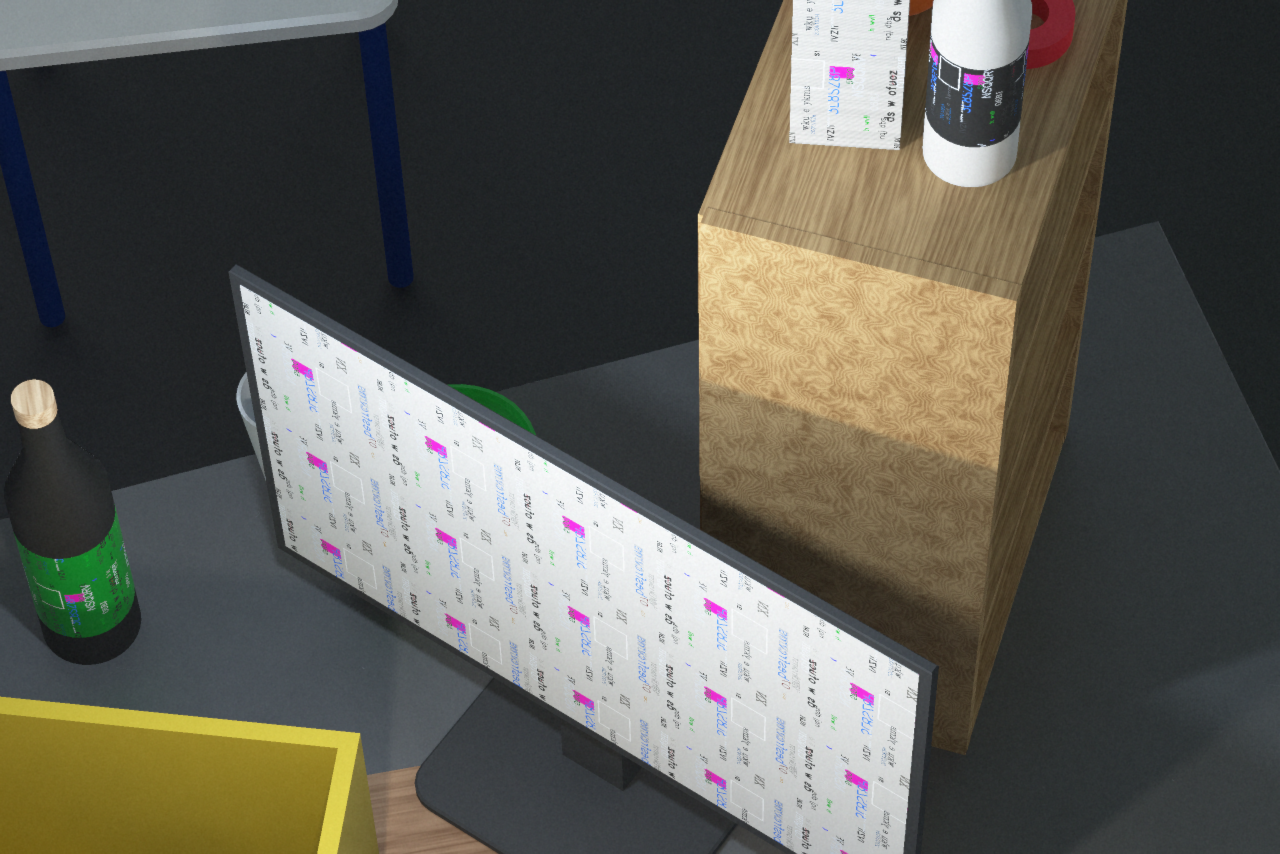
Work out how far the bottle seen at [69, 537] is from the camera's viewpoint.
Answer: 2.69 meters
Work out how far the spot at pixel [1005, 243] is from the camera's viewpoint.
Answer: 2.33 meters
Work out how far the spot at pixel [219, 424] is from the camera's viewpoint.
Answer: 3.96 meters
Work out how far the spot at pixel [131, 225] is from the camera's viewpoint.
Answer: 4.11 meters
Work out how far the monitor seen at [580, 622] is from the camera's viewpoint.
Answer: 2.56 meters
